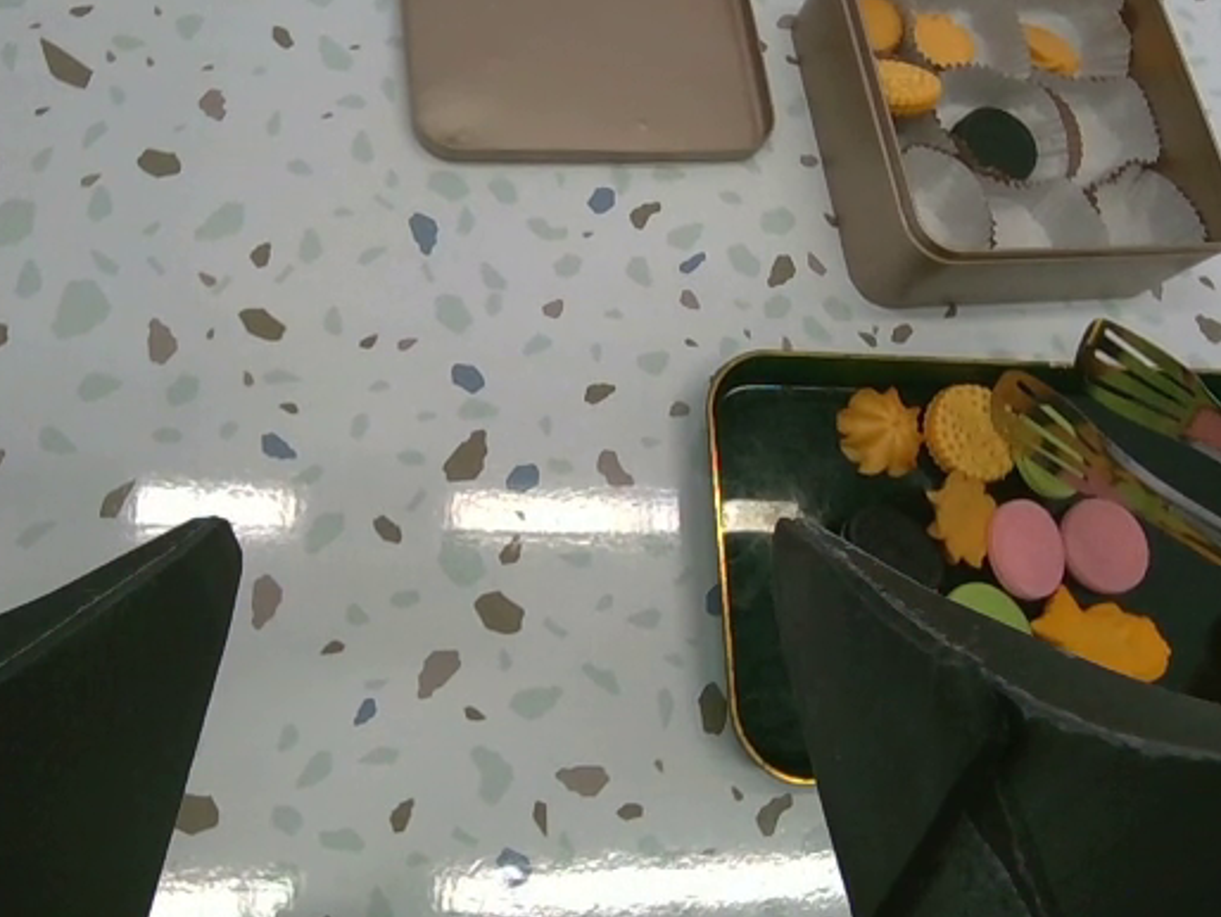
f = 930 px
Prompt: closer one? the dark round at column 1001, row 141 / the cookies at column 1029, row 547
Tell me briefly.
Response: The cookies.

Prompt: closer one? the tin at column 834, row 138 / the speckled table at column 252, row 281
Tell me briefly.
Response: The speckled table.

Prompt: Give your best guess for how wide the dark round at column 1001, row 141 is. Tell me briefly.
Response: 4.6 cm or so.

Prompt: What is the depth value of the dark tray at column 775, row 459? Tell me briefly.
Response: Approximately 42.3 cm.

